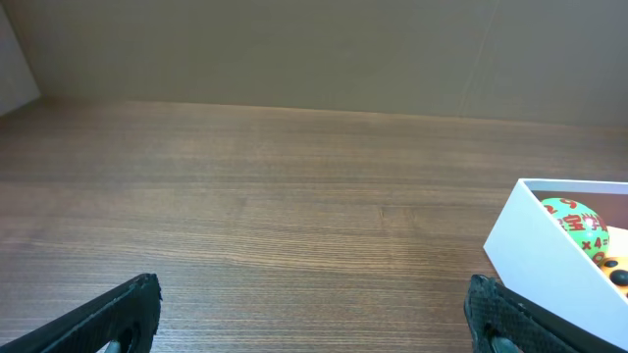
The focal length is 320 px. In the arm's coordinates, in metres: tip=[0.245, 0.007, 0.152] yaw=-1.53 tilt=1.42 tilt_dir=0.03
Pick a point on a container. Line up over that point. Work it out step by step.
Container: pixel (549, 275)
Where the gripper would land: below the picture
Offset right in the picture: about 0.187 m
Offset up in the picture: about 0.097 m
Picture right, in the arm's axes = (cos(yaw), sin(yaw)) = (cos(-1.53), sin(-1.53)) = (0.041, -0.999)
Picture up, in the arm's axes = (-sin(yaw), cos(yaw)) = (0.999, 0.041)
Move = offset right * picture right + offset up * picture up = 0.187 * (0.041, -0.999) + 0.097 * (0.999, 0.041) = (0.105, -0.183) m
Target = tip + move = (0.245, 0.007) + (0.105, -0.183) = (0.350, -0.176) m
Length of the move = sqrt(0.105^2 + (-0.183)^2) = 0.211 m
Lined up before the move (within 0.02 m)? 0.211 >= 0.02, so no
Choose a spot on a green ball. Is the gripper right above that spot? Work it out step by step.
Green ball: pixel (579, 221)
Where the gripper would land: below the picture
Offset right in the picture: about 0.220 m
Offset up in the picture: about 0.131 m
Picture right, in the arm's axes = (cos(yaw), sin(yaw)) = (cos(-1.53), sin(-1.53)) = (0.041, -0.999)
Picture up, in the arm's axes = (-sin(yaw), cos(yaw)) = (0.999, 0.041)
Move = offset right * picture right + offset up * picture up = 0.220 * (0.041, -0.999) + 0.131 * (0.999, 0.041) = (0.140, -0.214) m
Target = tip + move = (0.245, 0.007) + (0.140, -0.214) = (0.385, -0.207) m
Length of the move = sqrt(0.140^2 + (-0.214)^2) = 0.256 m
Lined up (within 0.02 m)? 0.256 >= 0.02, so no
